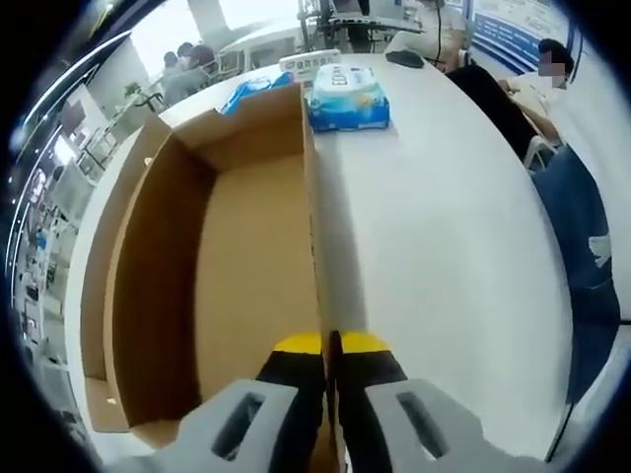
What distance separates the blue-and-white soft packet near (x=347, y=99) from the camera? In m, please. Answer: 0.199 m
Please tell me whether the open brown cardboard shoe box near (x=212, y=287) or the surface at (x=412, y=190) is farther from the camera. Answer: the surface at (x=412, y=190)
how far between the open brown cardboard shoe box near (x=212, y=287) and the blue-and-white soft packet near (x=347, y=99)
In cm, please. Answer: 24.6 cm
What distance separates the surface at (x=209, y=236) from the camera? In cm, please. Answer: 19.2 cm
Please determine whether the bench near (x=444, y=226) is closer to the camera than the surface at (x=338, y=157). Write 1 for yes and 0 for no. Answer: 1
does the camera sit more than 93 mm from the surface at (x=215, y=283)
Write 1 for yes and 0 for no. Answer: 1
